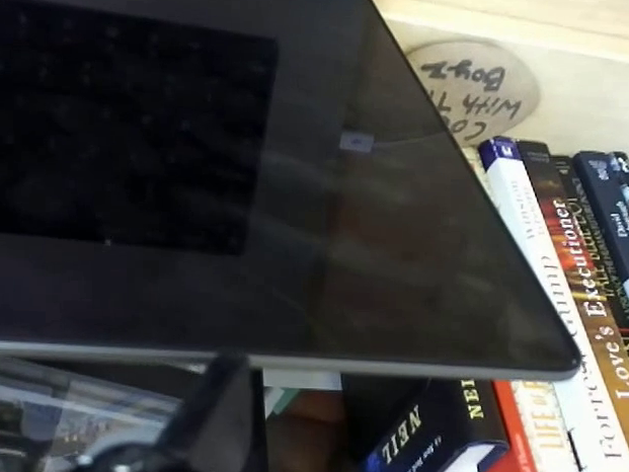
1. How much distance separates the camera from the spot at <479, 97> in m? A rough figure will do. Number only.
0.41
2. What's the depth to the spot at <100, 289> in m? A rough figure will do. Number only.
0.16
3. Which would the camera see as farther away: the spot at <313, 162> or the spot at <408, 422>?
spot at <408, 422>
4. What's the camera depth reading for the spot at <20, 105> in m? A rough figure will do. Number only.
0.22
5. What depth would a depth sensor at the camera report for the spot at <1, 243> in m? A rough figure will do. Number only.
0.17
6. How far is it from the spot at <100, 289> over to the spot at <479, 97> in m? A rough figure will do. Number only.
0.30
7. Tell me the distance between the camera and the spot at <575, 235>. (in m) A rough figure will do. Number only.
0.42
